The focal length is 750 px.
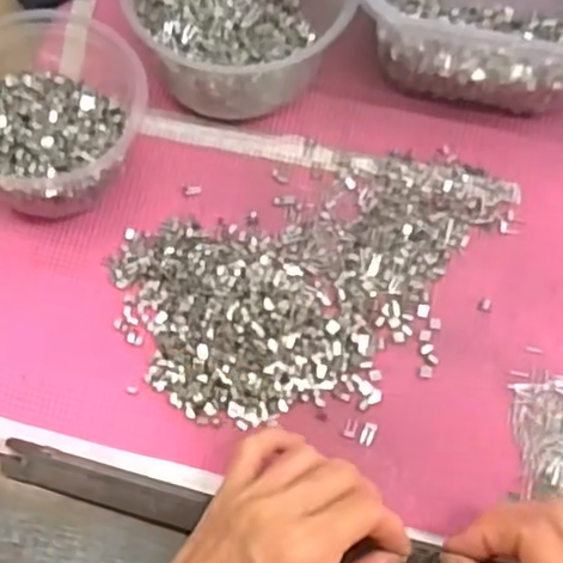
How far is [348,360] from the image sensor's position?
16.78 inches

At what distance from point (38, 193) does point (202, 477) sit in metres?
0.181

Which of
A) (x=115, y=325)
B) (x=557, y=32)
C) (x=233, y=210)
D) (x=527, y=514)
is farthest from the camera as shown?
(x=557, y=32)

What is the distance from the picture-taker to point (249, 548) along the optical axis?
0.304m

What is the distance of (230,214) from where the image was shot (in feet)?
1.530

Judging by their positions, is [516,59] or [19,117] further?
[516,59]

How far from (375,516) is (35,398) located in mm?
200

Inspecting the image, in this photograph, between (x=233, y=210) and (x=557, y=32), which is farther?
(x=557, y=32)

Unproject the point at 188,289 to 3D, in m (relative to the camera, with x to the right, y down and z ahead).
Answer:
(-0.054, 0.006, 0.430)

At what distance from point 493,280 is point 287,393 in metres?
0.140

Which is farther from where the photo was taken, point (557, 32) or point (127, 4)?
point (557, 32)

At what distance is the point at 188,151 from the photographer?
0.486 m

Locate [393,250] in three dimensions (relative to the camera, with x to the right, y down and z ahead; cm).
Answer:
(6.3, -1.5, 45.9)

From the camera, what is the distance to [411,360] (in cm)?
43.1

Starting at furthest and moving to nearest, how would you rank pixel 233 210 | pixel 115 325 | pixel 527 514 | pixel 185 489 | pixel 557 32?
1. pixel 557 32
2. pixel 233 210
3. pixel 115 325
4. pixel 185 489
5. pixel 527 514

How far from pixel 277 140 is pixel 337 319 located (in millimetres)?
130

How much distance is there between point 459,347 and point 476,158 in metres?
0.126

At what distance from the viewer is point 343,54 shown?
515 millimetres

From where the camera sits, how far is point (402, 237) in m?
0.461

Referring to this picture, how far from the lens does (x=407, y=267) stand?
45.7 cm

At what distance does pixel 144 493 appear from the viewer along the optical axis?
37.6cm

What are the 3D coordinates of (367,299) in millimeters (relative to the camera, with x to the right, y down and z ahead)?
(48, 13, 448)

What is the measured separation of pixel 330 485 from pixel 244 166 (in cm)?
22.7
